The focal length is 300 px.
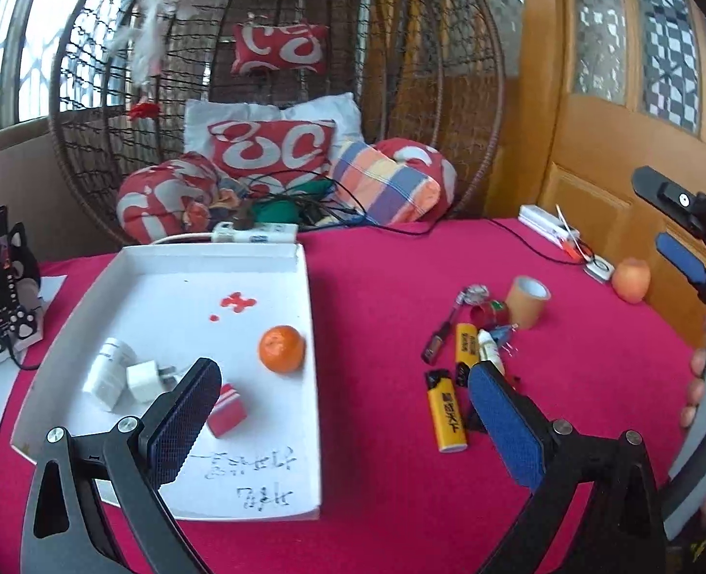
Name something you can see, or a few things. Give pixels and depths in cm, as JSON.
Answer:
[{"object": "tape roll", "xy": [526, 300], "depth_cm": 30.6}, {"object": "white tray", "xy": [106, 314], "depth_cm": 25.8}, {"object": "small dropper bottle", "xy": [490, 350], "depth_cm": 26.9}, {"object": "red box", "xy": [225, 410], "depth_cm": 18.4}, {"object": "pen", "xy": [440, 336], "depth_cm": 29.9}, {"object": "white charger", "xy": [147, 380], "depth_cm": 18.7}]

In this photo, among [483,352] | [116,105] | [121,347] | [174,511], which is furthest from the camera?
[116,105]

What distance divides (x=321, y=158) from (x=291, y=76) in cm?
38.7

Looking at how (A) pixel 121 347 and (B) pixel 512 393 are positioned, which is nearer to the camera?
(B) pixel 512 393

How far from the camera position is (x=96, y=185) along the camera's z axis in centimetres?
38.0

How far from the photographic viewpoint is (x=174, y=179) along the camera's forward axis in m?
0.449

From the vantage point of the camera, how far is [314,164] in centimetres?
80.7

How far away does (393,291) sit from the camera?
0.369 m

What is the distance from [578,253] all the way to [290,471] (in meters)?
0.637

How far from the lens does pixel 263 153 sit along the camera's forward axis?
2.463 feet

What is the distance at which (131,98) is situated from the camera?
46.4 cm

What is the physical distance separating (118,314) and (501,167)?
0.879 meters

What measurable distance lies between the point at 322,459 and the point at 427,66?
3.166 feet

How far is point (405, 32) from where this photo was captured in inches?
29.09

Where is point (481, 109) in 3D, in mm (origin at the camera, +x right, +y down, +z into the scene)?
(317, -430, 586)

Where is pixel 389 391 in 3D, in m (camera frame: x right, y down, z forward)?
(0.032, 0.090, 0.247)

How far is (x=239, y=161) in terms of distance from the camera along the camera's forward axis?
0.718 m

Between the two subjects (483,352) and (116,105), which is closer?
(483,352)
